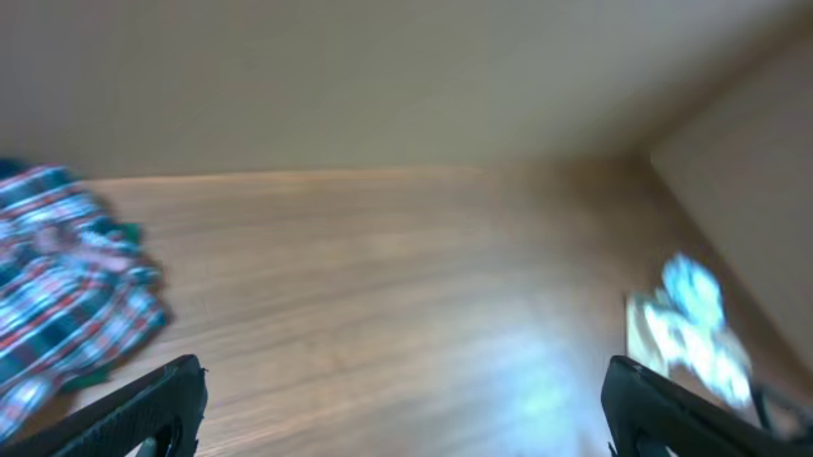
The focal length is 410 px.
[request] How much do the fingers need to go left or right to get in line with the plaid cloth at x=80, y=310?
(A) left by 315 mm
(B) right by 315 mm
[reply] (A)
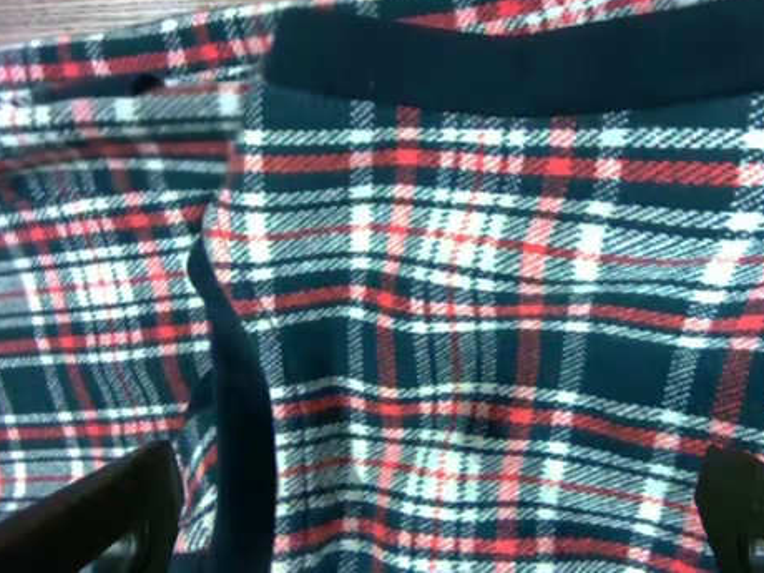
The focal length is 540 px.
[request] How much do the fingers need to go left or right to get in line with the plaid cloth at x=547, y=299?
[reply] right by 18 mm
